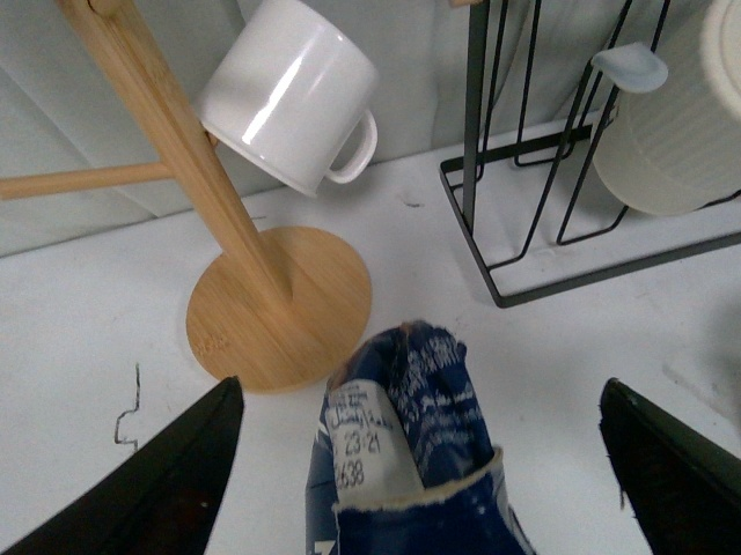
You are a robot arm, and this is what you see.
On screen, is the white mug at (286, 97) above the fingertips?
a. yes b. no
a
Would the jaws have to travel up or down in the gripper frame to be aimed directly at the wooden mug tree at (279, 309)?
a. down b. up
a
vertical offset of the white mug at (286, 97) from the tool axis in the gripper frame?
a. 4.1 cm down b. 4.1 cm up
b
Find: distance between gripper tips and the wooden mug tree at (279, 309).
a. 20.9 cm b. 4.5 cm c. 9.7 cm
a
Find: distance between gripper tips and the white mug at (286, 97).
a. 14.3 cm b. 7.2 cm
a
